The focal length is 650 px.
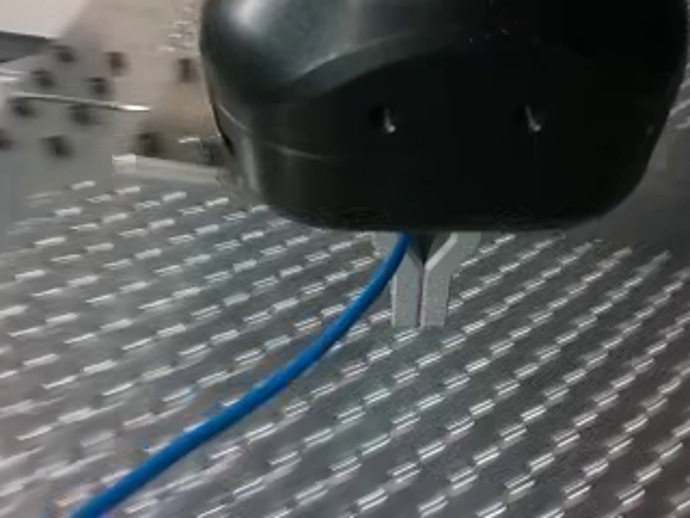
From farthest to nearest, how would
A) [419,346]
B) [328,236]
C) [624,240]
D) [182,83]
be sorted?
1. [182,83]
2. [624,240]
3. [328,236]
4. [419,346]

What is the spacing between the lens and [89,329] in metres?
0.248

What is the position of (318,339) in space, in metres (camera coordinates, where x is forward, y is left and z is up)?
(0.256, 0.011, -0.032)

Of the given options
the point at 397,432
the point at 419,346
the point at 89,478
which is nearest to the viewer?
the point at 89,478

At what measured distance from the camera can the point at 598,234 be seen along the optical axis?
32.9 centimetres

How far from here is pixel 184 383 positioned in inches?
9.25

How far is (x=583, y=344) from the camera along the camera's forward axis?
27.1 centimetres

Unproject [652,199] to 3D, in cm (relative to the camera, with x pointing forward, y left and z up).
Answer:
(35.8, -17.0, 3.3)

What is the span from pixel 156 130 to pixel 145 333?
13.5cm

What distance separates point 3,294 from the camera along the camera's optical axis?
256 millimetres

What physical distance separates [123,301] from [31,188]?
84 mm

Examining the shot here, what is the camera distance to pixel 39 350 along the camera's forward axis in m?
0.239

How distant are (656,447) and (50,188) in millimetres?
277

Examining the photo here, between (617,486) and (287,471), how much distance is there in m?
0.115

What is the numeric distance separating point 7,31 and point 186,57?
0.472 ft

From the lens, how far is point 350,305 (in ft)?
0.876

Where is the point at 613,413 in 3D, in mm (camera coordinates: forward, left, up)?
(247, -103, -59)

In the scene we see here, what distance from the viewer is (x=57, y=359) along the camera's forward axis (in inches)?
9.30

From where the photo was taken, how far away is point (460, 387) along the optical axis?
0.248 metres

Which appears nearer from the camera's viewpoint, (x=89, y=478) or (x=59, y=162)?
(x=89, y=478)

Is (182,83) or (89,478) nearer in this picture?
(89,478)

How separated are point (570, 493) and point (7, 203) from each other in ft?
0.845

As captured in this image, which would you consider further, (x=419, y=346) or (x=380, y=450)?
(x=419, y=346)
